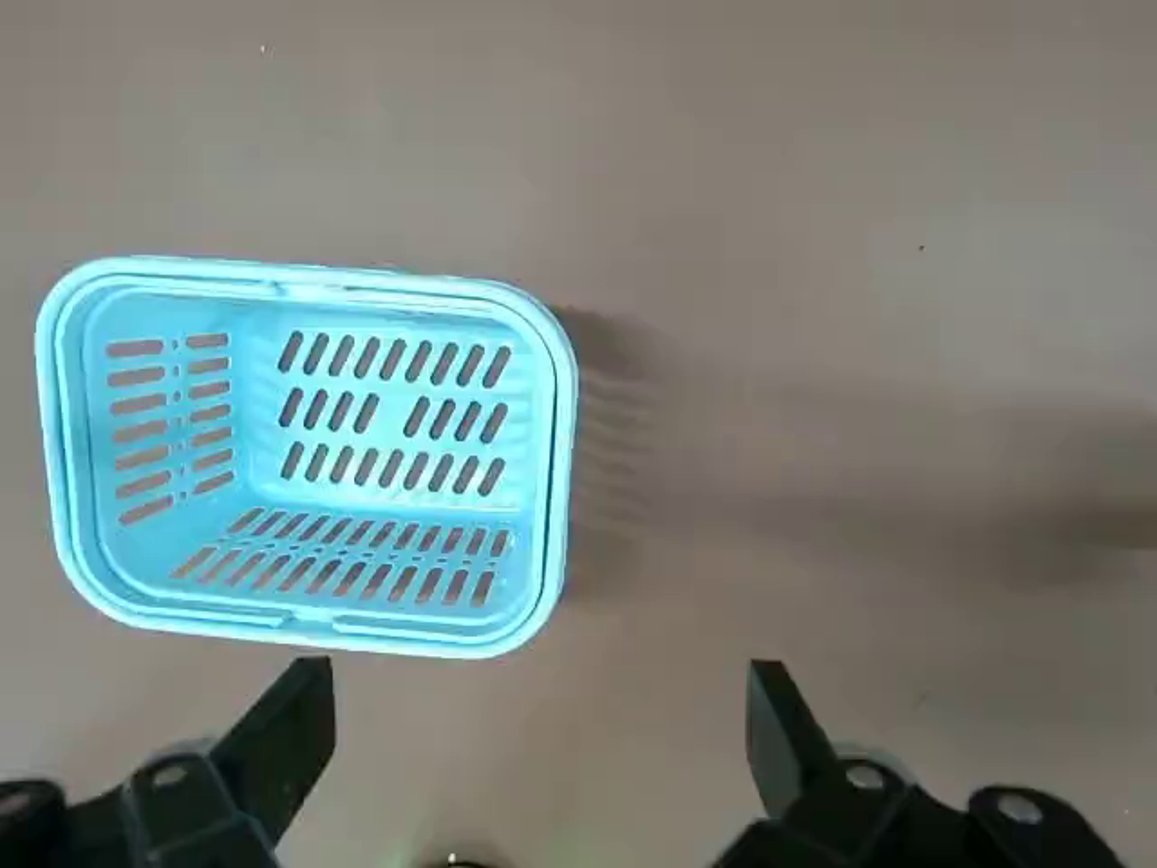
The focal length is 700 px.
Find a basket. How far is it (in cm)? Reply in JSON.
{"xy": [545, 362], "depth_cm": 40.4}
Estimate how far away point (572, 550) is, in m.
0.617
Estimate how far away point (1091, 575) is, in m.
0.599
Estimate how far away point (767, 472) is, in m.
0.594
